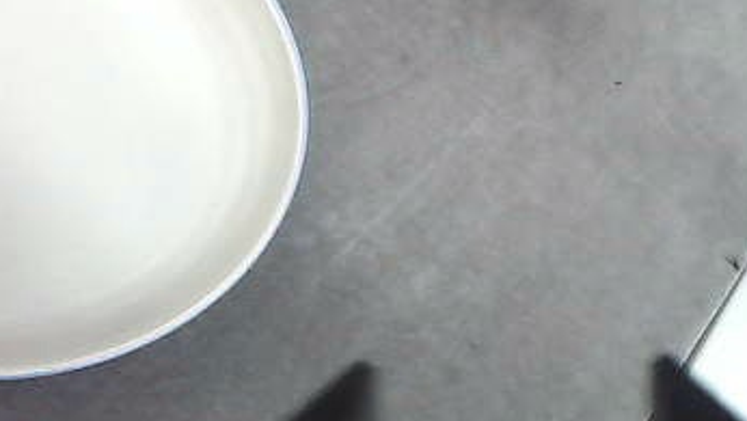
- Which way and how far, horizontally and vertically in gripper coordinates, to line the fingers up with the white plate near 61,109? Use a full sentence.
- The sideways and vertical offset from the gripper's axis to the white plate near 61,109 is 159mm to the left and 35mm down.
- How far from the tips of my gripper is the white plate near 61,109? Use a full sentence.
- The white plate near 61,109 is located 274mm from the end effector's fingertips.
